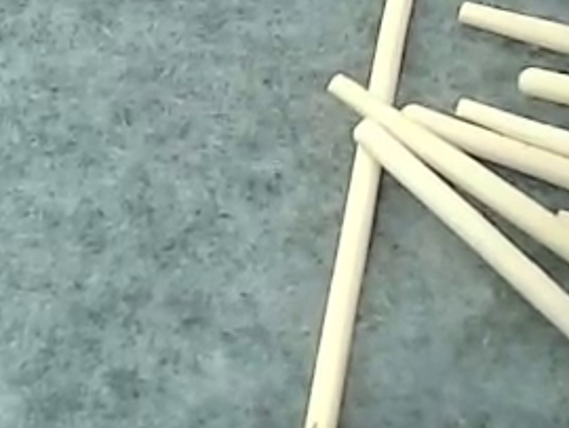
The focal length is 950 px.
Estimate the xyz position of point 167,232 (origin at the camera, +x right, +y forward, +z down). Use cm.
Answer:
(-2.4, 19.6, 0.4)

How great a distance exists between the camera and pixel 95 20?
220mm

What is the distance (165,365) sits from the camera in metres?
0.183

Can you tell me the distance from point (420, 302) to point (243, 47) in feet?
0.231

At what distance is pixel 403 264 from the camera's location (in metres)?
0.194

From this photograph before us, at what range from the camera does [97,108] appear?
209 millimetres

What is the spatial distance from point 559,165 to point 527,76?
22 millimetres

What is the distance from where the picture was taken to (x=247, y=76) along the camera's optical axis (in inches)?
8.40

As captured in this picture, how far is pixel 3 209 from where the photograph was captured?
198 millimetres

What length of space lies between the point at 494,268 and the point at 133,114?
82 millimetres

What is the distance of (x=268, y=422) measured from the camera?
0.587 ft

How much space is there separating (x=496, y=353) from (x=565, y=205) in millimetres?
35

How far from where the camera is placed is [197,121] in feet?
0.683

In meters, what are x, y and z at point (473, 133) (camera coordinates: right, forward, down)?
(0.038, 0.203, -0.016)

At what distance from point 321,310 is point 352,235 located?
0.054 feet

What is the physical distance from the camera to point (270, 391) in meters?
0.181

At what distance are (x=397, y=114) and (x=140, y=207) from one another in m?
0.056

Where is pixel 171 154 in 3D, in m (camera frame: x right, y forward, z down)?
(-0.024, 0.204, -0.013)
